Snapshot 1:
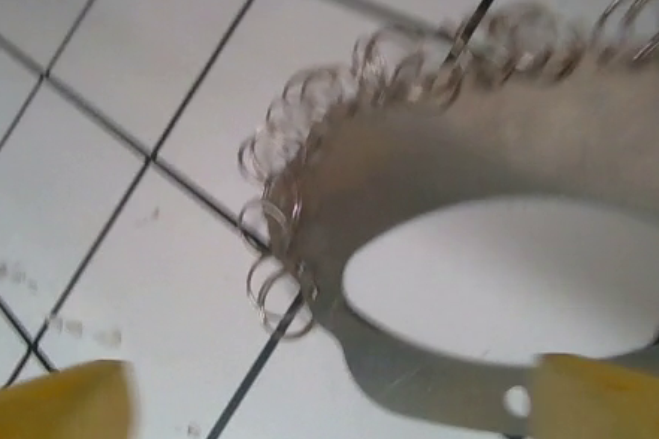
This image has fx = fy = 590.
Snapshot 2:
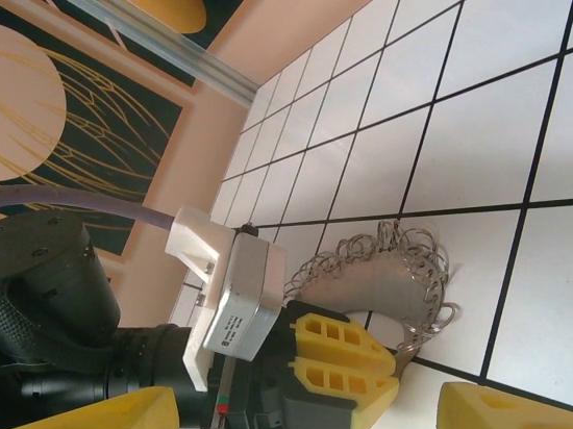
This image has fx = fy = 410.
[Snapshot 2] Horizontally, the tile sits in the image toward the right.
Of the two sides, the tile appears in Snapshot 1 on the left.
